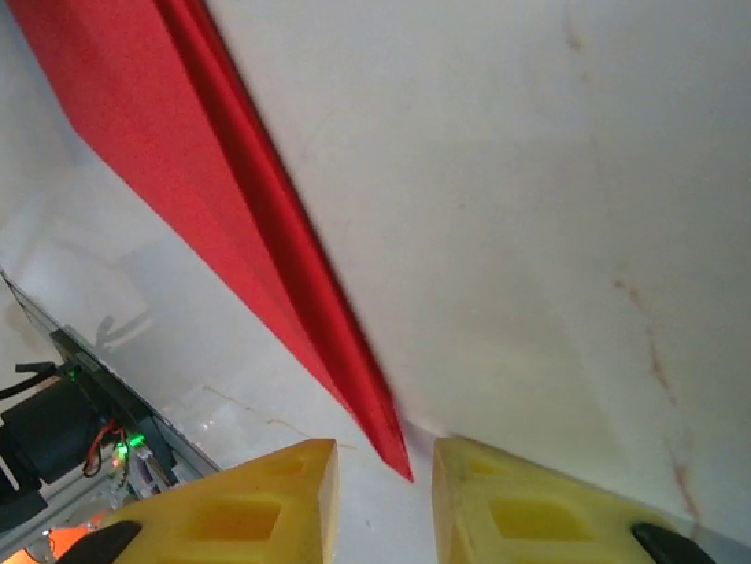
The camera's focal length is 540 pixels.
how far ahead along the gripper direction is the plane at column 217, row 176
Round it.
Approx. 0.03 m.
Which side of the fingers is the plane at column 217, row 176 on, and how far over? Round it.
Estimate: 0.03 m to the left.
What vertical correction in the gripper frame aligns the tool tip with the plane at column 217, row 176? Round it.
It's 0.04 m up.
